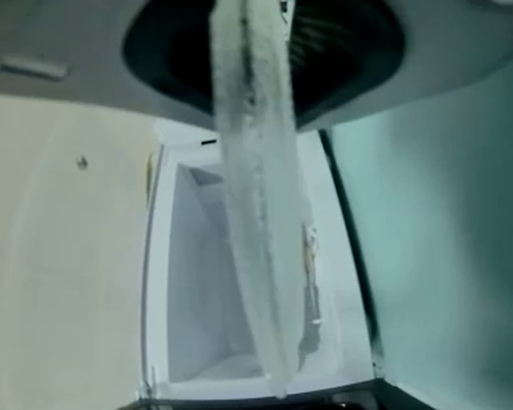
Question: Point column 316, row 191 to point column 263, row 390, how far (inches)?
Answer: 8.9 inches

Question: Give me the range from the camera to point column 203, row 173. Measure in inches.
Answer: 13.0 inches

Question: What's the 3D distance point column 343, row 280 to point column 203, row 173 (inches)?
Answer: 9.6 inches

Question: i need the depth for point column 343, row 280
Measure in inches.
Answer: 8.3 inches

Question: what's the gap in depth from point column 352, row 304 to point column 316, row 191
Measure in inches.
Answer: 2.6 inches

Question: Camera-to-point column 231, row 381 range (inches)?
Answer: 7.0 inches

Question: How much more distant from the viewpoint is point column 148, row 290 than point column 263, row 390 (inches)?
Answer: 2.5 inches

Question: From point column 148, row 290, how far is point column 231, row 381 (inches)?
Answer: 5.3 inches

